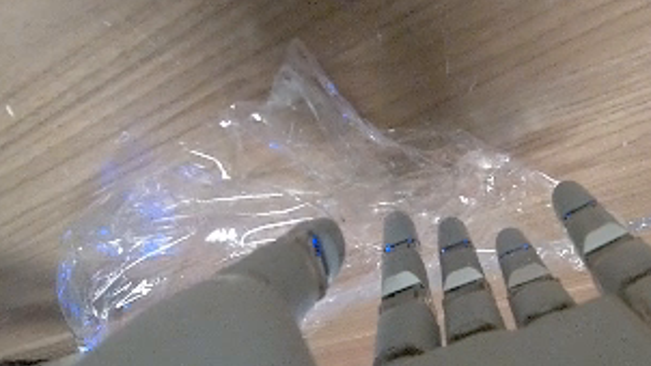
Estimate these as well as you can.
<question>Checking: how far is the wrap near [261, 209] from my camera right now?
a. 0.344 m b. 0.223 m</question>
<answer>b. 0.223 m</answer>
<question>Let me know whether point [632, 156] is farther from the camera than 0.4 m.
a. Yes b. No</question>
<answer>b. No</answer>
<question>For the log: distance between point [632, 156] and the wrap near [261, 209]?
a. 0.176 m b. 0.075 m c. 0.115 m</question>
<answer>a. 0.176 m</answer>
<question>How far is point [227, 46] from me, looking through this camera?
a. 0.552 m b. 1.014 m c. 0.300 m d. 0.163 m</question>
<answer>d. 0.163 m</answer>
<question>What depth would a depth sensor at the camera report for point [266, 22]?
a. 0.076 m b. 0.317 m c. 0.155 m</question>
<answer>c. 0.155 m</answer>
